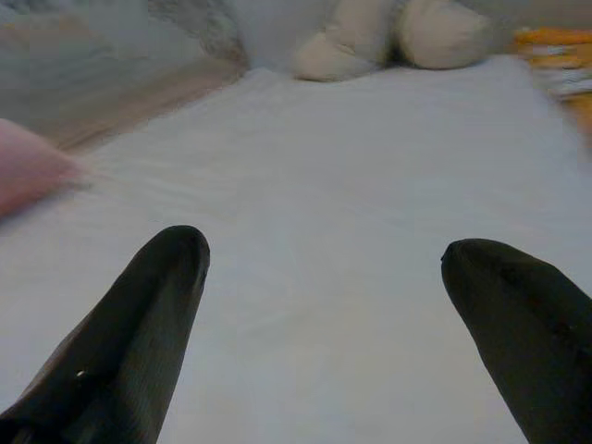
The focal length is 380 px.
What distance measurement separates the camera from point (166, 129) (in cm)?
75.7

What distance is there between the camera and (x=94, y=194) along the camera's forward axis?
0.502m

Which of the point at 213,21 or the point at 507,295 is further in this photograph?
the point at 213,21

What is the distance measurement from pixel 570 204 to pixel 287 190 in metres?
0.287

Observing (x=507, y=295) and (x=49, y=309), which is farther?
(x=49, y=309)

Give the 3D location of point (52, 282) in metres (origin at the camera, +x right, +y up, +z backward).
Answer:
(-0.223, -0.058, -0.342)

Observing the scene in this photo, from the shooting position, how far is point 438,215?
0.361 m

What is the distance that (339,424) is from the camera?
202 millimetres

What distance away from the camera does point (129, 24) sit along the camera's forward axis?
854mm

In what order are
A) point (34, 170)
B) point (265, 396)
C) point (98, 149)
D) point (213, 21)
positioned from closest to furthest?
point (265, 396), point (34, 170), point (98, 149), point (213, 21)

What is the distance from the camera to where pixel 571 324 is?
6.3cm

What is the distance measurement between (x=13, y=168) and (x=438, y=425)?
0.516 m

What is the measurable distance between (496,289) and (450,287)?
0.023m

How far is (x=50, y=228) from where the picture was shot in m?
0.430

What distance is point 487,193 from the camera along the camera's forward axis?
38.2 centimetres

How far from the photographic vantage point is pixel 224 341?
261 mm

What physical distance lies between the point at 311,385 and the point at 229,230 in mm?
200

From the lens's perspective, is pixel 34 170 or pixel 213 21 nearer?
pixel 34 170

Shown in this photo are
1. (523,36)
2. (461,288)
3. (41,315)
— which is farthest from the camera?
(523,36)

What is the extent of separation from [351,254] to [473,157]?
0.782ft

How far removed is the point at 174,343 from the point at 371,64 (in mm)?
939

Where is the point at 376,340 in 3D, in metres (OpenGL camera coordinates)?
(0.053, -0.080, -0.246)

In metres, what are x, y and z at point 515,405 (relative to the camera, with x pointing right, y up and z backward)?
(0.045, -0.038, -0.076)
